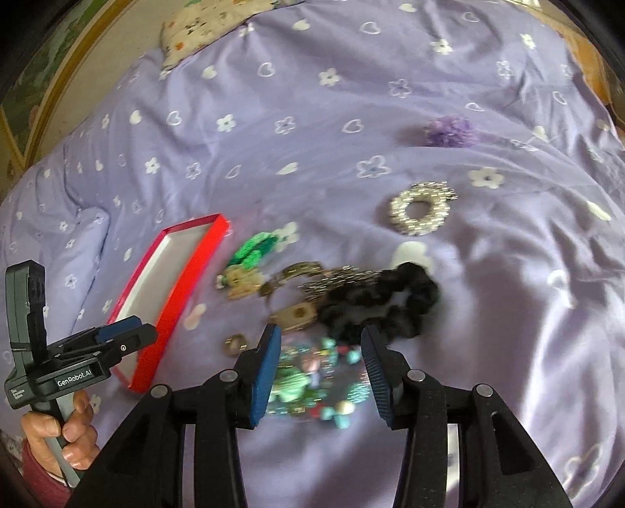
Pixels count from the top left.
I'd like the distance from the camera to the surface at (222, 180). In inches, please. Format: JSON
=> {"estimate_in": 17.3}
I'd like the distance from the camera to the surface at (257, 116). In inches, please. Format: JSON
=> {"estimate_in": 17.1}
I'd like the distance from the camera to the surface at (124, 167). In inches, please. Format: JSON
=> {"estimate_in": 18.7}
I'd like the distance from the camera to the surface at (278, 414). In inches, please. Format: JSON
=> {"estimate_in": 5.7}
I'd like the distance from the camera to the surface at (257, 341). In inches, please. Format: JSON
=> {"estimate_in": 7.9}
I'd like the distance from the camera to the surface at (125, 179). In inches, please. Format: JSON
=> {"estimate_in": 19.7}
